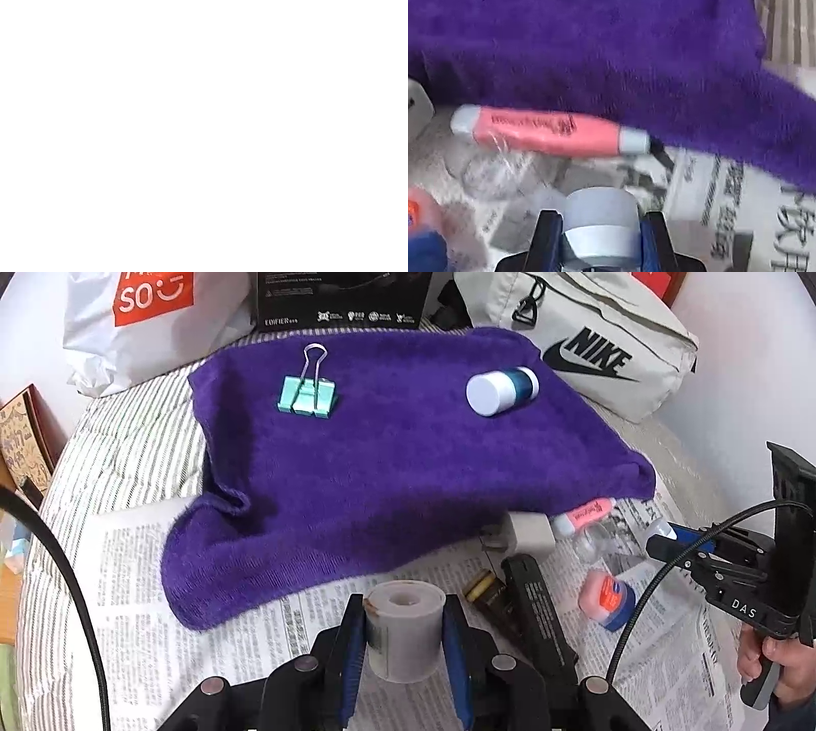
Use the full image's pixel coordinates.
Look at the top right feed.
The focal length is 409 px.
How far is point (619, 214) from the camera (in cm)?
11.2
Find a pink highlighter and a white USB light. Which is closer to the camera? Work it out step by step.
Pink highlighter: at (547, 129), depth: about 16.9 cm
White USB light: at (601, 232), depth: about 10.7 cm
Comparison: 10.7 < 16.9
Answer: white USB light
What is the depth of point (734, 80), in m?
0.138
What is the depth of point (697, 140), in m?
0.159
